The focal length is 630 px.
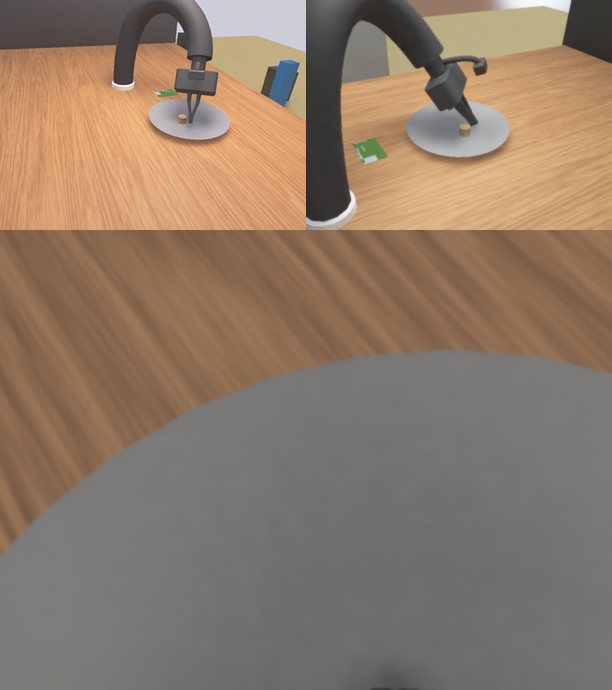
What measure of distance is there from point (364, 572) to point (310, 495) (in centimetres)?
2.3

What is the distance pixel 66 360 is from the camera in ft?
0.635

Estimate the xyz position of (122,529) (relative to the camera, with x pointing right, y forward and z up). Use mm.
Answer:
(-44, 157, -17)

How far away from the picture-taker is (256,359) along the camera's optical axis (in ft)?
0.606

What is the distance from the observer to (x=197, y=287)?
196 millimetres

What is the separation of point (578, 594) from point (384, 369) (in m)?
0.071

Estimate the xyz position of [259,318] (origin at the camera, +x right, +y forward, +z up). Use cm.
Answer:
(-1.4, 18.9, 4.2)

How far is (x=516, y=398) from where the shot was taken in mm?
152

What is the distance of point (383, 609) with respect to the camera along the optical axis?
6.03 inches

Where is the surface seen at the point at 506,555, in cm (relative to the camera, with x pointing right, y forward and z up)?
(4.9, 15.1, -2.3)

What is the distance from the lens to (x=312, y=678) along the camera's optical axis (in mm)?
151

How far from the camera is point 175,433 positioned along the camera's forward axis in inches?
6.27

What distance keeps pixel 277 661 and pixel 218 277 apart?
0.115 metres

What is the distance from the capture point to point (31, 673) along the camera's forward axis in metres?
0.151

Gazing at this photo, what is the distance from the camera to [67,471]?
0.181m
